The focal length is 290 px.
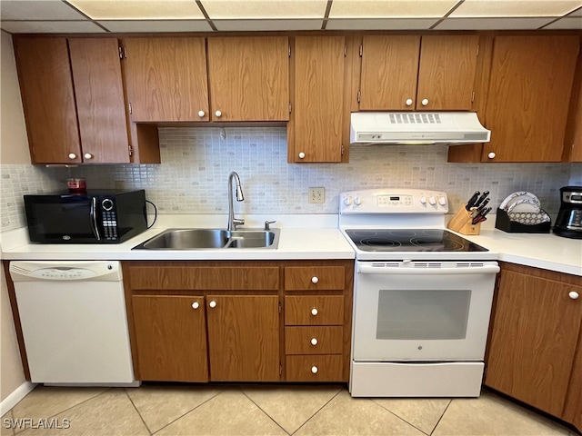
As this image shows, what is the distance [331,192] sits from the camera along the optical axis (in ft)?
6.77

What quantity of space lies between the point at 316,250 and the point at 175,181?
1.16m

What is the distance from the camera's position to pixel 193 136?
2.00 metres

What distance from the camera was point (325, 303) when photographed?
1.60 meters

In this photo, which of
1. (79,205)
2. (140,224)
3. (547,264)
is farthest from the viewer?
(140,224)

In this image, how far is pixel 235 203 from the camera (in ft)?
6.81

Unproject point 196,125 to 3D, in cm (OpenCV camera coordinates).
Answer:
(-62, -61, 194)

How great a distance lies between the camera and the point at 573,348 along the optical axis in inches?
55.3

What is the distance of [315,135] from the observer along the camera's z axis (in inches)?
67.1

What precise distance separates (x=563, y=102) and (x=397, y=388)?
6.19 ft

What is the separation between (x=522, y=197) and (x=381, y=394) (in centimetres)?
156

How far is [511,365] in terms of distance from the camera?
1558mm

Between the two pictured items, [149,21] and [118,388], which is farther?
[118,388]

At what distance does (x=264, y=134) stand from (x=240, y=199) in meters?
0.48

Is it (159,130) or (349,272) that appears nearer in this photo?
(349,272)

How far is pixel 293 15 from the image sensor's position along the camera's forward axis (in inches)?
57.7

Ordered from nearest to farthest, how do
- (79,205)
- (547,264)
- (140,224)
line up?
(547,264)
(79,205)
(140,224)

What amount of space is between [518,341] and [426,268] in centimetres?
62

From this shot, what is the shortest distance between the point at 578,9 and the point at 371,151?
3.83 ft

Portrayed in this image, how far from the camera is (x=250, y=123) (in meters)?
1.82

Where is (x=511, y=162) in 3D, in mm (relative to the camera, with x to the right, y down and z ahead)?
(1306, -331, 1733)

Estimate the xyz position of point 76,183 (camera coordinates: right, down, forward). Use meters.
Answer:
(-1.29, -0.21, 1.77)

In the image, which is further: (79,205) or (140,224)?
(140,224)
